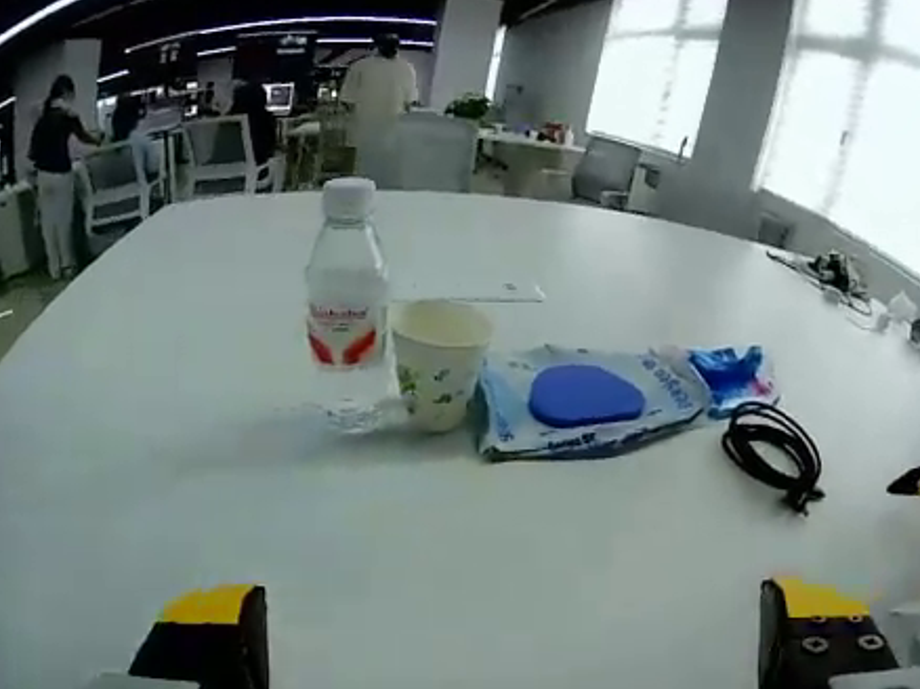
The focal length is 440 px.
1. Please work out how wide the paper cup is. Measure in cm. No need to be exact. Reply in plain English.
6 centimeters, roughly.
2. Actual length of the paper cup, please. Measure in cm. No need to be exact. Reply in plain English.
About 10 centimeters, I think.
3. how far away is the paper cup from the camera in this shot
Measure in cm. No need to be exact. Reply in plain English.
It's about 30 centimeters away.
